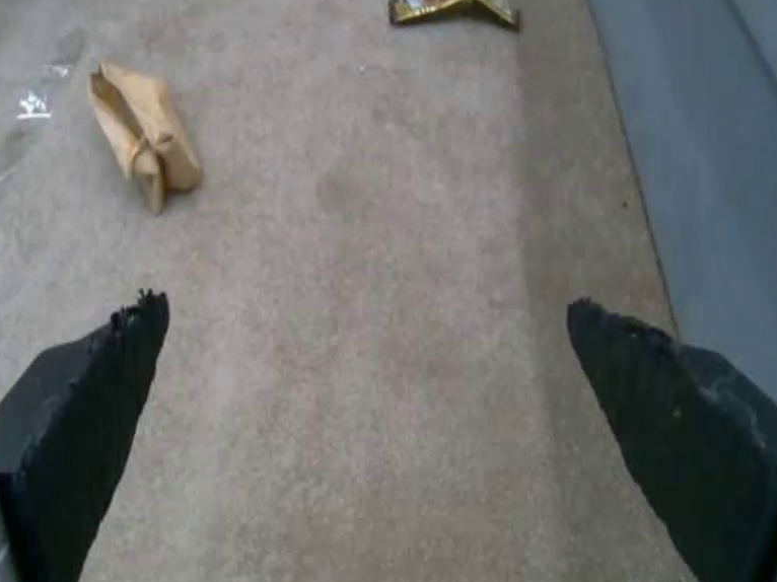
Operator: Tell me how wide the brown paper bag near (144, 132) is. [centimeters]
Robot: 9.0cm, roughly.
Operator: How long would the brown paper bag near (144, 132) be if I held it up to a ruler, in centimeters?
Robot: 16.1cm or so.
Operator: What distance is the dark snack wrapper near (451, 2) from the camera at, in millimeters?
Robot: Looks like 728mm.
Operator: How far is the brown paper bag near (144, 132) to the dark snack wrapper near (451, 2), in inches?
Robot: Roughly 18.4in in a straight line.
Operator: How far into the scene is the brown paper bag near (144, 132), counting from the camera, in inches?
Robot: Its depth is about 22.0in.
